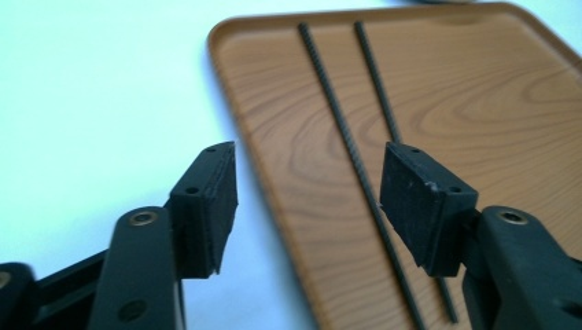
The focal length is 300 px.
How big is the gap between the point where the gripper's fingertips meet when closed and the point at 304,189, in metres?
0.069

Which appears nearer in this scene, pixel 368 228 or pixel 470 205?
pixel 470 205

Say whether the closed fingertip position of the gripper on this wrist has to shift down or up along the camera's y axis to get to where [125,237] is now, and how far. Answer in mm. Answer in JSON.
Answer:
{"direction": "down", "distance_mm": 20}

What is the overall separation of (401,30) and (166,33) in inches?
8.08

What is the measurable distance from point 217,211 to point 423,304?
0.431ft

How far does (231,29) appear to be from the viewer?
0.222 metres

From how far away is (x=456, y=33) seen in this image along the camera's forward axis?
11.79 inches

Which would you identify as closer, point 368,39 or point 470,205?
point 470,205

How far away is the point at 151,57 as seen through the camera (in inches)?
7.86

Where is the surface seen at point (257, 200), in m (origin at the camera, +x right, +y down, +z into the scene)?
(-0.019, 0.020, 0.169)

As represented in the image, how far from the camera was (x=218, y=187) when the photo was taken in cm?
8.3

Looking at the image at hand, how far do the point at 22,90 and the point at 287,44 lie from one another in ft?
0.551

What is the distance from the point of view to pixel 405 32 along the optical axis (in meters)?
0.277

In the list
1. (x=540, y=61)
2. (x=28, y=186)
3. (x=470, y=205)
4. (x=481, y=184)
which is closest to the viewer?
(x=470, y=205)

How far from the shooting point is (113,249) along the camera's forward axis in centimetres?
6.1

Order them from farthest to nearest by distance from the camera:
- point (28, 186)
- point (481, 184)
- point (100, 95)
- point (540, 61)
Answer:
point (540, 61), point (481, 184), point (100, 95), point (28, 186)

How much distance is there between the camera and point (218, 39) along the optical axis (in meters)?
0.217

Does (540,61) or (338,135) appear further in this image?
(540,61)

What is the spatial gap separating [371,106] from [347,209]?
0.086 meters

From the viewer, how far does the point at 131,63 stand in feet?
0.625

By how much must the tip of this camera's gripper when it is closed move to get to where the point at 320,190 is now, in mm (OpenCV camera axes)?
(13, 20, 69)

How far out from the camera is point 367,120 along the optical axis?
0.212 metres

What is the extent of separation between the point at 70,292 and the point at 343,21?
26.4 cm

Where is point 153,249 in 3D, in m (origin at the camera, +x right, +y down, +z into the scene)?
(-0.029, 0.018, 0.062)

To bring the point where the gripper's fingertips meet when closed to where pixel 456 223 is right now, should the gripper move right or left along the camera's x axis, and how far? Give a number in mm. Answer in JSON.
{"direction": "right", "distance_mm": 39}

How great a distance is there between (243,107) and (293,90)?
39mm

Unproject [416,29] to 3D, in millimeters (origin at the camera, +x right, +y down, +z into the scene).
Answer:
(120, -130, 284)
